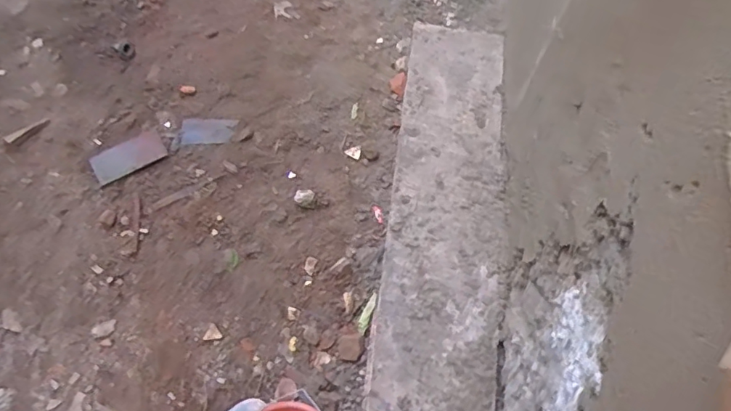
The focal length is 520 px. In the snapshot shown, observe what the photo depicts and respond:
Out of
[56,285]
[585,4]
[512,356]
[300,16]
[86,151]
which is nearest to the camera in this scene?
[585,4]

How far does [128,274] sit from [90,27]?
0.899 meters

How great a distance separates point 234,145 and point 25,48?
2.336 feet

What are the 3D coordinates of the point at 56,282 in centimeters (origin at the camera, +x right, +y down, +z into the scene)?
(-84.1, 20.9, 142.6)

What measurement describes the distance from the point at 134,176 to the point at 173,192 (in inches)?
4.58

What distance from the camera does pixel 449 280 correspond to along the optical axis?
4.615 feet

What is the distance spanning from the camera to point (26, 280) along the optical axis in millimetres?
1433

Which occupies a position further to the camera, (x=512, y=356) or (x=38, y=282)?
(x=38, y=282)

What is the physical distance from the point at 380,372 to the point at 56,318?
0.875 metres

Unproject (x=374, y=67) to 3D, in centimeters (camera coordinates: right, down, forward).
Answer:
(2.9, -45.0, 171.9)

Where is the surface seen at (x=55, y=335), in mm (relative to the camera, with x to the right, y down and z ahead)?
(-806, 337, 1356)

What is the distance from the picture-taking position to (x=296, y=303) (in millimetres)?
1429

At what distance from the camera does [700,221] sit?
0.582 metres

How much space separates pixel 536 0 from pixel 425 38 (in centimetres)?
41.3

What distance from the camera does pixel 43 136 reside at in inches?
63.46

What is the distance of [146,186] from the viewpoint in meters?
1.533

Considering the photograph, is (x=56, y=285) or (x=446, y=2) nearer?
(x=56, y=285)

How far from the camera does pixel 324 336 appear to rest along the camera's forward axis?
138.1cm

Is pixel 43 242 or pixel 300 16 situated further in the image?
pixel 300 16

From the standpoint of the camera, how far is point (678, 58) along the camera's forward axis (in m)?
0.694

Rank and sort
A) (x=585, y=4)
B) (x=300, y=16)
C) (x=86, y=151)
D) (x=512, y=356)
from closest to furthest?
1. (x=585, y=4)
2. (x=512, y=356)
3. (x=86, y=151)
4. (x=300, y=16)

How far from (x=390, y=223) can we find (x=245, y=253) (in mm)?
418

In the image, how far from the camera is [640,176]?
73.1 centimetres
